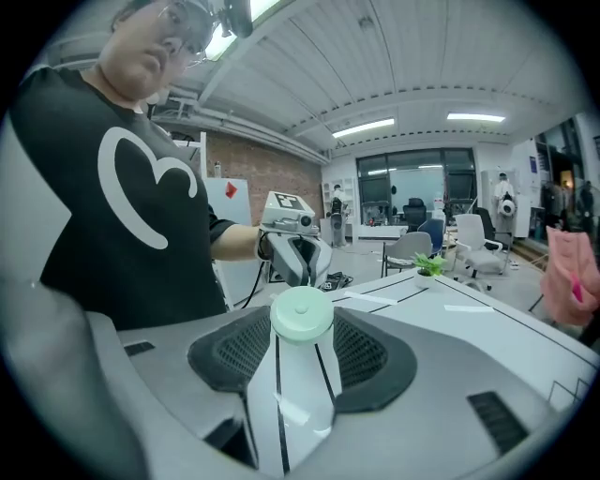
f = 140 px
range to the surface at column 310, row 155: 3.46 m
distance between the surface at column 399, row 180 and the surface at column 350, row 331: 4.78 m
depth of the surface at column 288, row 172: 3.24 m
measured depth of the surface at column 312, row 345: 0.24 m
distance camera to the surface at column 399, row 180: 3.51 m
